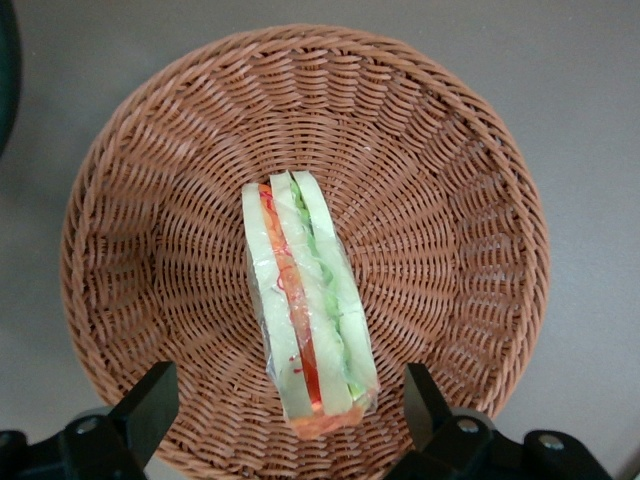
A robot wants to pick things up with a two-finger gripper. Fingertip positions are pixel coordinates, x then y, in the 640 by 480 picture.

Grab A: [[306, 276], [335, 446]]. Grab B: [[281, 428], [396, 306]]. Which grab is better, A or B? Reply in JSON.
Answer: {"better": "B", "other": "slips"}

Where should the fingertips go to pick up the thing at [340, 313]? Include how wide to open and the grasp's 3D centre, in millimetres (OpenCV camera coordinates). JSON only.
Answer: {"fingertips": [[237, 343], [398, 303]], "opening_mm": 83, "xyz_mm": [-3, 39, 194]}

